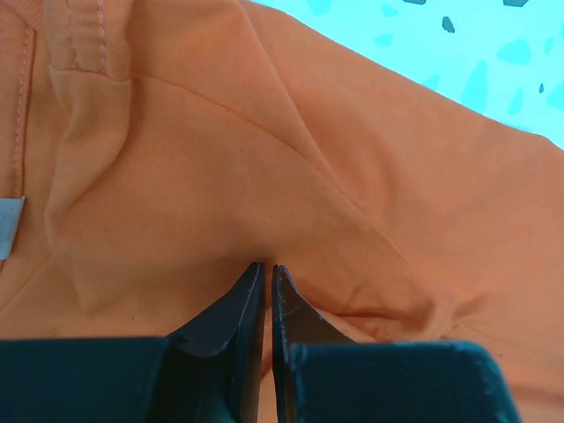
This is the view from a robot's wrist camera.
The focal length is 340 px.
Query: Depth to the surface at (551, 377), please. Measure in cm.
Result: 3.2
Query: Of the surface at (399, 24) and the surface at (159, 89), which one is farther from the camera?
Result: surface at (399, 24)
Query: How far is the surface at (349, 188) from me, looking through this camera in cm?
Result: 14.7
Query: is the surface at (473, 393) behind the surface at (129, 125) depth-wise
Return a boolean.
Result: False
